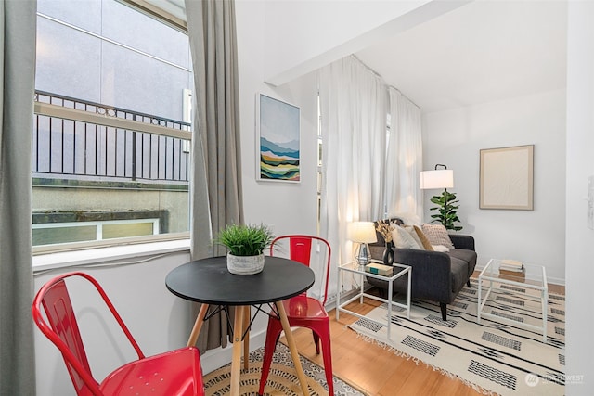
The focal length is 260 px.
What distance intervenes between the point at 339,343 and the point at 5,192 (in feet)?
7.31

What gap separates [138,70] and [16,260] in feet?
4.12

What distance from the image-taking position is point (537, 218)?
380 cm

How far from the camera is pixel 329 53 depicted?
66.5 inches

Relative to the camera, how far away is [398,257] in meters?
2.71

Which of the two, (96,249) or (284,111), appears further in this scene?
(284,111)

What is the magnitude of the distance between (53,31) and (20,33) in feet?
1.18

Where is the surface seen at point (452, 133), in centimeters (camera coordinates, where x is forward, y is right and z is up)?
(456, 275, 115)

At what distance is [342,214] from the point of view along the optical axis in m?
2.81

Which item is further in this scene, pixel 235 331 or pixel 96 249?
pixel 96 249

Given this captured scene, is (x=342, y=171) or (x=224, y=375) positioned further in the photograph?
(x=342, y=171)

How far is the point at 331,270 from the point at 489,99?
12.5 ft

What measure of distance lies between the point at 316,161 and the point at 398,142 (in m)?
1.97

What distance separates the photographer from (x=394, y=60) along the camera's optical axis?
9.86ft

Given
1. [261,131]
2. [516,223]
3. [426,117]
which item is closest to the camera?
[261,131]

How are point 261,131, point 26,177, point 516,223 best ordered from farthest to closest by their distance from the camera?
1. point 516,223
2. point 261,131
3. point 26,177

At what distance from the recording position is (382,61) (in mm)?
3047

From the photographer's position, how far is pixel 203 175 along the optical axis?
5.32 feet

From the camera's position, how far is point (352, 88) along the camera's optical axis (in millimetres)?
2938

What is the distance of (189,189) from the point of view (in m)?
1.86

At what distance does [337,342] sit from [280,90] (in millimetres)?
2172

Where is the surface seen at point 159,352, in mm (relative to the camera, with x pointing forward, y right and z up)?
(1532, -820, -922)

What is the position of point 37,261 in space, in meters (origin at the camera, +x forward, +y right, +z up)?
(1.21, -1.22, -0.30)
